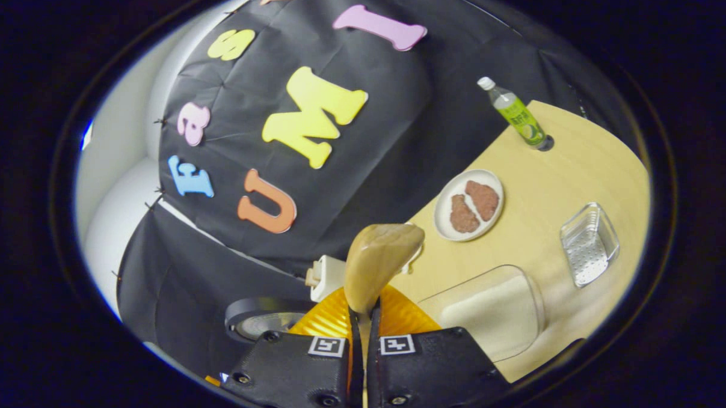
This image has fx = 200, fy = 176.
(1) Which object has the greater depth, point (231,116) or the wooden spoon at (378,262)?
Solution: point (231,116)
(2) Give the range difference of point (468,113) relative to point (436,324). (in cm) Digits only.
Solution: 45
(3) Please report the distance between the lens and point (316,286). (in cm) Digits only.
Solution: 62
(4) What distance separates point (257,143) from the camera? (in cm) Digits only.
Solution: 67
